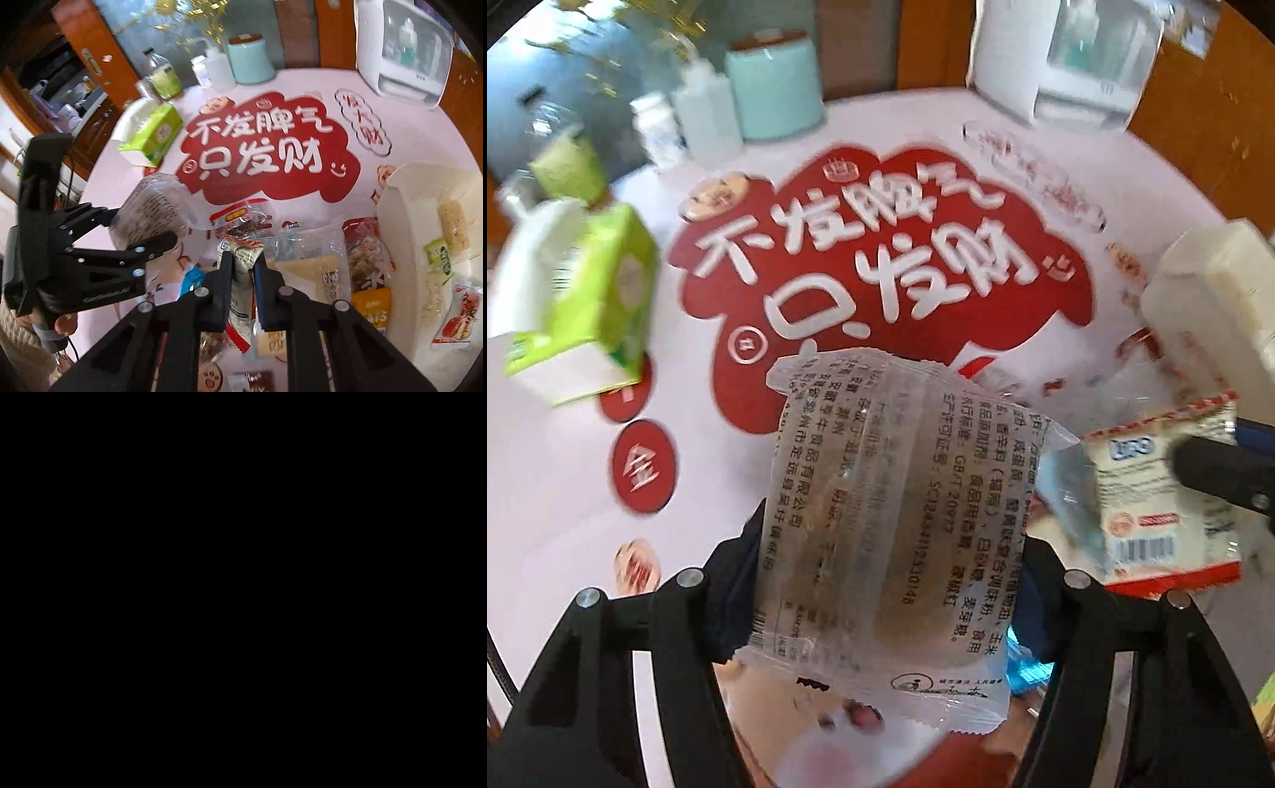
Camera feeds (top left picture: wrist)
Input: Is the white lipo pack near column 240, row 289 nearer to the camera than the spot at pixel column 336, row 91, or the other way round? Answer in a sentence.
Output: Of the spot at pixel column 336, row 91 and the white lipo pack near column 240, row 289, the one in front from the camera's view is the white lipo pack near column 240, row 289.
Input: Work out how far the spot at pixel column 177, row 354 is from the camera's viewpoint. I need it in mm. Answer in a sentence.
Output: The camera sees the spot at pixel column 177, row 354 at a depth of 41 mm.
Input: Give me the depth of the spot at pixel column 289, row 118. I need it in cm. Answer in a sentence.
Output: From where the picture was taken, the spot at pixel column 289, row 118 is about 31.8 cm away.
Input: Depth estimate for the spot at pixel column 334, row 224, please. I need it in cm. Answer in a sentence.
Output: In camera coordinates, the spot at pixel column 334, row 224 has a depth of 21.7 cm.
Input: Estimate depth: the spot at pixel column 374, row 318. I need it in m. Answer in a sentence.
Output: The distance between the lens and the spot at pixel column 374, row 318 is 0.131 m.
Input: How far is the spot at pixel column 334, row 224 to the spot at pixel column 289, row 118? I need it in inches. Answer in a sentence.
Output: Going straight from the spot at pixel column 334, row 224 to the spot at pixel column 289, row 118 covers 8.7 in.
